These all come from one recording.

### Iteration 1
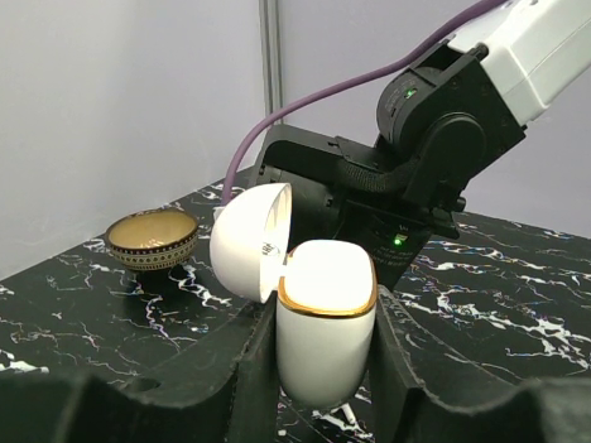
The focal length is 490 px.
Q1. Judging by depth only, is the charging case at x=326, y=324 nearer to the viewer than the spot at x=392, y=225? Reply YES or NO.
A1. YES

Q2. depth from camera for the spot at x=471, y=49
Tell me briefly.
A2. Depth: 0.262 meters.

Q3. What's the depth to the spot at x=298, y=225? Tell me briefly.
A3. Its depth is about 0.293 meters.

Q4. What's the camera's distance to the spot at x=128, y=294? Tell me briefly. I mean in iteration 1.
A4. It's roughly 0.603 meters from the lens.

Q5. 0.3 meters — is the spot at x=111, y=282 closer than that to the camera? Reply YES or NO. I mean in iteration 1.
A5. NO


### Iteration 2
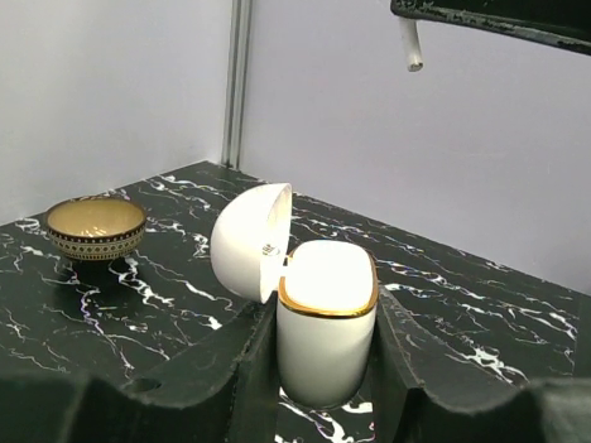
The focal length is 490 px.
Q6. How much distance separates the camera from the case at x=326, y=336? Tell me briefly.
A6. Its depth is about 0.103 meters.

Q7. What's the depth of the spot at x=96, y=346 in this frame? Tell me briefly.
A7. About 0.485 meters.

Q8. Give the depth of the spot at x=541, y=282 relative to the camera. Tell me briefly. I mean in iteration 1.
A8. About 0.588 meters.


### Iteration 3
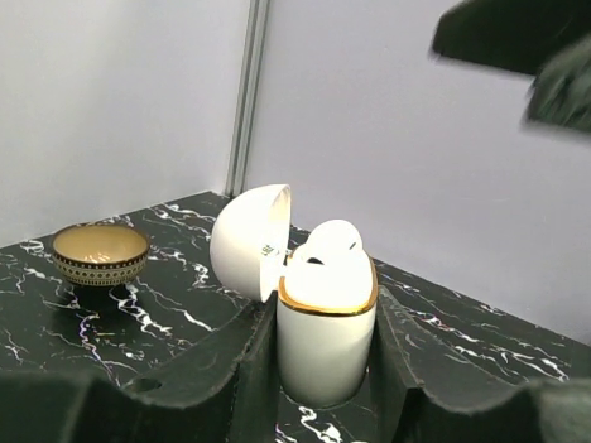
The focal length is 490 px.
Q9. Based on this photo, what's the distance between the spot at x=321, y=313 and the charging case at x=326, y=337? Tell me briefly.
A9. 0.005 meters

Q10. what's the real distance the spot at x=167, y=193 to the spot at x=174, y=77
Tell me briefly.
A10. About 0.207 meters apart.

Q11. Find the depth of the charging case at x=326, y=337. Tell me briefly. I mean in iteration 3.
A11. The camera is 0.103 meters from the charging case at x=326, y=337.


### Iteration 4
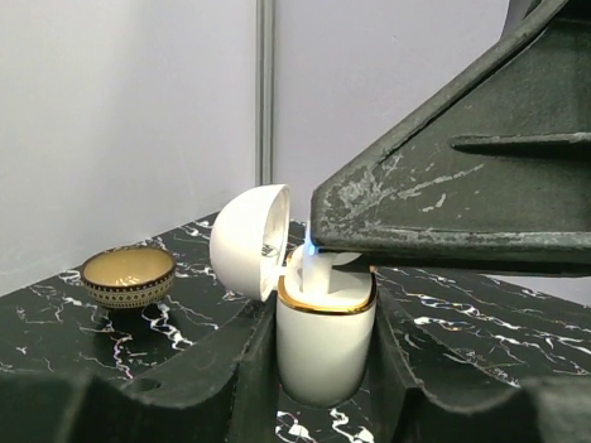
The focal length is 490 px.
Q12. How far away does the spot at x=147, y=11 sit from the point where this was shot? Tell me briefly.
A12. 0.737 meters from the camera.


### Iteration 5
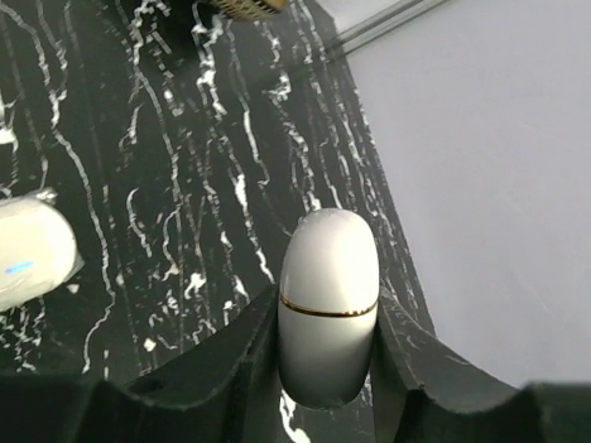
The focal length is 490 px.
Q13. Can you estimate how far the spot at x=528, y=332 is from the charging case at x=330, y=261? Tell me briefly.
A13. I get 0.675 meters.

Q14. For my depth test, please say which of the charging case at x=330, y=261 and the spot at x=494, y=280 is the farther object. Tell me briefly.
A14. Farther: the spot at x=494, y=280

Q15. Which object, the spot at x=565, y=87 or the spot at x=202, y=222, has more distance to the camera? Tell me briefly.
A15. Farther: the spot at x=565, y=87

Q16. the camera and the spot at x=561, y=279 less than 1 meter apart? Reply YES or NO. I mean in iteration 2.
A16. YES

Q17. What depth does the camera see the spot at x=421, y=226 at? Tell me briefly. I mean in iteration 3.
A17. Estimated at 0.861 meters.

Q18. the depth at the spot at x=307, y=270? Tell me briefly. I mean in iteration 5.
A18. Around 0.109 meters.

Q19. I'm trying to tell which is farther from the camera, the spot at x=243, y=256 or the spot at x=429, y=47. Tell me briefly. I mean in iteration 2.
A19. The spot at x=429, y=47 is deeper.

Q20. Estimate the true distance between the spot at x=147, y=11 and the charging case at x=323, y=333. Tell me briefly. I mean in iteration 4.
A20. About 0.748 meters, straight-line.

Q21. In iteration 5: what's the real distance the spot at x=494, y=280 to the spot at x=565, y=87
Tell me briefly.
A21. Around 0.294 meters.

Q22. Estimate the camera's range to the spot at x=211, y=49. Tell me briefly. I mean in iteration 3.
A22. The camera is 0.876 meters from the spot at x=211, y=49.

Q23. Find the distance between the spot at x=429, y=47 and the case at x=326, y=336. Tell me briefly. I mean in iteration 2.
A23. It comes to 0.759 meters.

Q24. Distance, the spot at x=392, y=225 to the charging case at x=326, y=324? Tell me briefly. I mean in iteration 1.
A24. I'd say 0.205 meters.

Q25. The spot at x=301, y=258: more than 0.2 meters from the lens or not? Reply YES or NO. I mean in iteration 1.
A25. NO

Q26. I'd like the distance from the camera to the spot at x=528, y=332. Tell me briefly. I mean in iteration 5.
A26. It's roughly 0.680 meters from the lens.

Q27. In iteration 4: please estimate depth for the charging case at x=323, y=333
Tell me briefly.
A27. Estimated at 0.103 meters.

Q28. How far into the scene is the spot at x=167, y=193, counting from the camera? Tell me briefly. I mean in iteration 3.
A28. The spot at x=167, y=193 sits about 0.913 meters away.

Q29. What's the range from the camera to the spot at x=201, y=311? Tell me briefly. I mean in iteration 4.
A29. Estimated at 0.640 meters.

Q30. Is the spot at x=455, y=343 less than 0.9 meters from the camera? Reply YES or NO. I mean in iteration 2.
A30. YES

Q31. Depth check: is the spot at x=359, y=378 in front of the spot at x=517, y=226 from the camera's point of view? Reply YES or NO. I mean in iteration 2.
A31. YES

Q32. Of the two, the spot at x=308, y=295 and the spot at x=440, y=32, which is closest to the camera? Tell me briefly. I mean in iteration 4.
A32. Pretty sure it's the spot at x=308, y=295.

